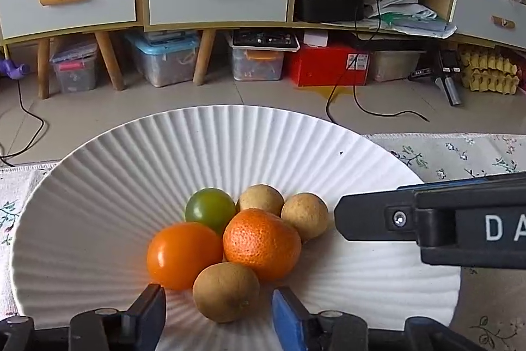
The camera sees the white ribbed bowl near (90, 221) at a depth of 19.3 centimeters.
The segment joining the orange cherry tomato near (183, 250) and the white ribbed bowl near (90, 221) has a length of 5.4 centimeters.
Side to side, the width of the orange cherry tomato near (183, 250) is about 3.4 centimeters.
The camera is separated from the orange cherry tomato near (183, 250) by 17.2 centimeters.
